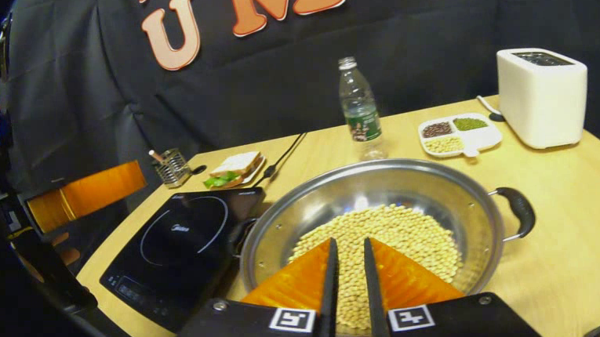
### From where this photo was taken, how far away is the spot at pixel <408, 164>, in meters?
0.306

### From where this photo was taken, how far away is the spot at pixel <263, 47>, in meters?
0.662

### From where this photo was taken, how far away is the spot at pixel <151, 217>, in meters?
0.434

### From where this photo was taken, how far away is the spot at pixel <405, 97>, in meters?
0.653

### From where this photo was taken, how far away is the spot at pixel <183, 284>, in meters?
0.276

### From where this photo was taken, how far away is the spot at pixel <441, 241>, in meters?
0.246

